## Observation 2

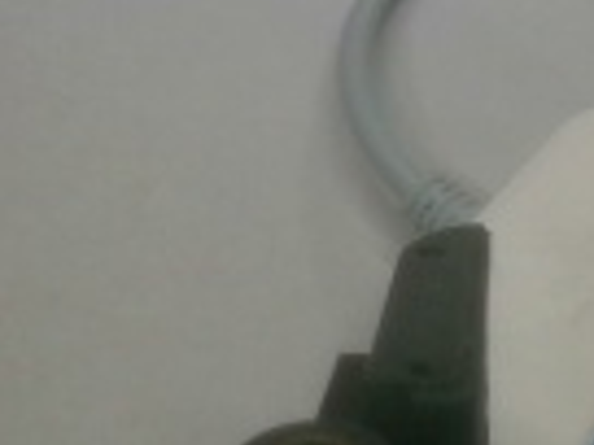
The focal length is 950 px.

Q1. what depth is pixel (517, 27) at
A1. about 22.0 centimetres

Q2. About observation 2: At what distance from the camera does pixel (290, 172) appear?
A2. about 21.5 centimetres

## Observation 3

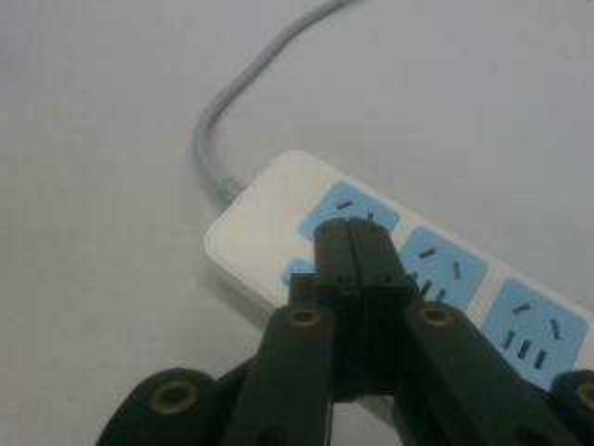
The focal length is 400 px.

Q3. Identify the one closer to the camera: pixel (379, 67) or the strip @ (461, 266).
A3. the strip @ (461, 266)

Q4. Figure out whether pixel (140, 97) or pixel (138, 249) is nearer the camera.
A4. pixel (138, 249)

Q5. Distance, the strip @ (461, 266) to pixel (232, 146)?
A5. about 14.5 centimetres

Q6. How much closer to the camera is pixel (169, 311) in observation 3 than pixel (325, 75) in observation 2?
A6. 3.0 centimetres

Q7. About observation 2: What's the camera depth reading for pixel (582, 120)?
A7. about 17.2 centimetres

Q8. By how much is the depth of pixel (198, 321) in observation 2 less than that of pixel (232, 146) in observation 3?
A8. 3.9 centimetres

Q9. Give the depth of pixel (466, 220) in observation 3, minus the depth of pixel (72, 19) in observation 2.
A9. -3.8 centimetres

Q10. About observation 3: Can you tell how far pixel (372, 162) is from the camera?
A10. about 23.1 centimetres

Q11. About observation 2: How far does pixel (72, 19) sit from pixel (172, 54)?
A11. about 2.9 centimetres

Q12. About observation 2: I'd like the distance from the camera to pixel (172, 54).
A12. about 23.8 centimetres

